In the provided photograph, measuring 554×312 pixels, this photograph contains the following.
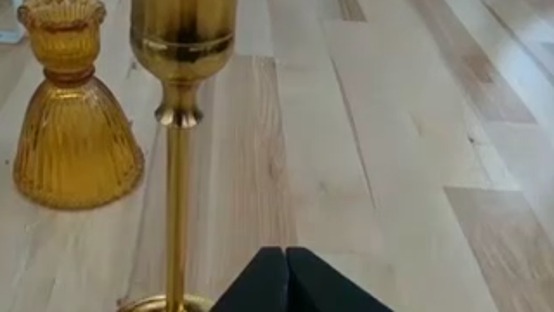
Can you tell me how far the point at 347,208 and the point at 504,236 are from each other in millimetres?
88

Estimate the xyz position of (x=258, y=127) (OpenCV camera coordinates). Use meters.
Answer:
(-0.013, -0.019, 0.381)

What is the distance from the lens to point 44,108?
286 millimetres

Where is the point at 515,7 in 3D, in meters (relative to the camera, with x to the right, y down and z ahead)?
(0.257, -0.160, 0.634)

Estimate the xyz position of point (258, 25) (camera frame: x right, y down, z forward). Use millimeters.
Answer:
(-18, -120, 522)

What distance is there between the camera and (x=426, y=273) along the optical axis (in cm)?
29.0

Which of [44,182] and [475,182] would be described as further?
[475,182]

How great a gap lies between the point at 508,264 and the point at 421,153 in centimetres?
10.0

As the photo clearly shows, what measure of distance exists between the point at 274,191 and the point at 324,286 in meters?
0.24

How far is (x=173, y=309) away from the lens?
0.688ft

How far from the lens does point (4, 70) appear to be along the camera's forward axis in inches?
15.99

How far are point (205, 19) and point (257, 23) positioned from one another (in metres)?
0.40

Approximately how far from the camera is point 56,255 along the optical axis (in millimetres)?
267

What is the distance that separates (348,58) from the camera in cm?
48.3

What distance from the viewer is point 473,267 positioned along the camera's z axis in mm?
296

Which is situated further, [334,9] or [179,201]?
[334,9]

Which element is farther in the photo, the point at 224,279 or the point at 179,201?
the point at 224,279

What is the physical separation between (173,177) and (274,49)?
0.33 metres

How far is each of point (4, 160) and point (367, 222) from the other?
0.21m

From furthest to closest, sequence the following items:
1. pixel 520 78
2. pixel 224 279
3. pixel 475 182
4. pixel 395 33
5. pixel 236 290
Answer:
pixel 395 33 → pixel 520 78 → pixel 475 182 → pixel 224 279 → pixel 236 290

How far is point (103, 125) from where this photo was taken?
11.77 inches

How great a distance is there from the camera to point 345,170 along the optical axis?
13.85 inches

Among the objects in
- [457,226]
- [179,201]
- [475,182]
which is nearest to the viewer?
[179,201]
